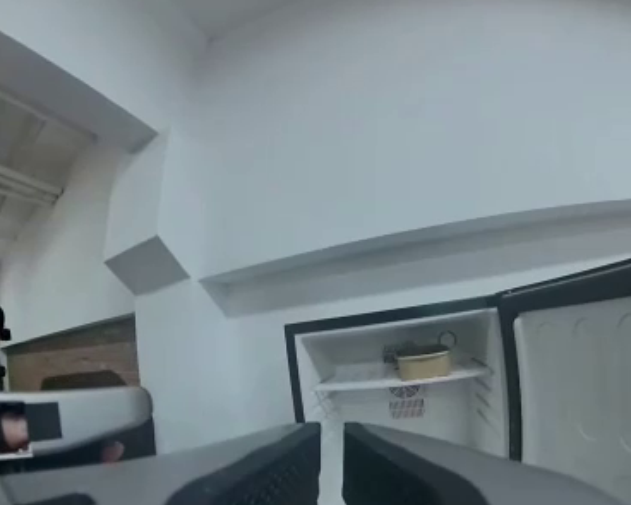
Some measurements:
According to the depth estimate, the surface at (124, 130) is 1.013 m from the camera.
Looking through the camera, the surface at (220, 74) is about 1.329 m away.
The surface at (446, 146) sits 0.776 m from the camera.
